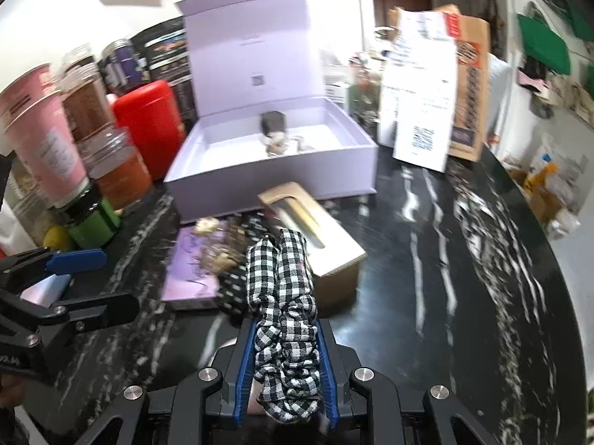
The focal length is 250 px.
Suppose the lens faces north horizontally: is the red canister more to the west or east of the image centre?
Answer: west
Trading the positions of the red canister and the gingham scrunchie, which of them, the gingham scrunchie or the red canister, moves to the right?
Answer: the red canister
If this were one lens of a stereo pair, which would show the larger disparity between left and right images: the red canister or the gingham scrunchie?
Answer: the gingham scrunchie
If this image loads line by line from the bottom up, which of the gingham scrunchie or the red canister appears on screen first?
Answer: the gingham scrunchie
